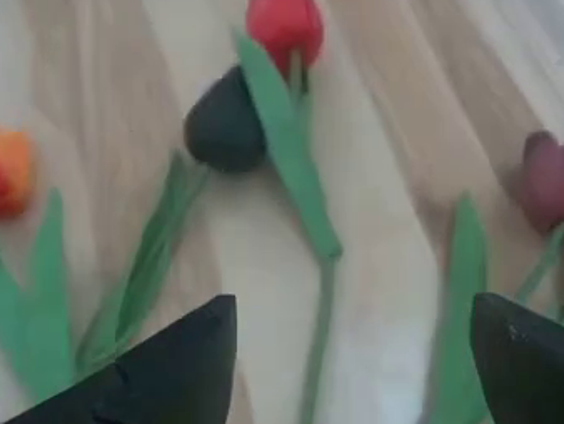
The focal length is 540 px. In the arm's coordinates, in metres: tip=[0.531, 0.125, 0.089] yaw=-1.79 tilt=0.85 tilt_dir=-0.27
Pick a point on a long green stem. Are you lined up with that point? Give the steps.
Long green stem: pixel (322, 329)
Spot straight below the gripper: (315, 397)
Offset right in the image ~ 0.003 m
Offset up in the image ~ 0.025 m
Image right, in the arm's axes = (cos(yaw), sin(yaw)) = (cos(-1.79), sin(-1.79)) = (-0.217, -0.976)
Image up, in the arm's axes = (-sin(yaw), cos(yaw)) = (0.976, -0.217)
Move = offset right * image right + offset up * image up = 0.003 * (-0.217, -0.976) + 0.025 * (0.976, -0.217) = (0.024, -0.008) m
New position = tip + move = (0.531, 0.125) + (0.024, -0.008) = (0.555, 0.117) m
Length of the move = sqrt(0.024**2 + (-0.008)**2) = 0.025 m
Lined up (within 0.02 m)? 0.025 >= 0.02, so no
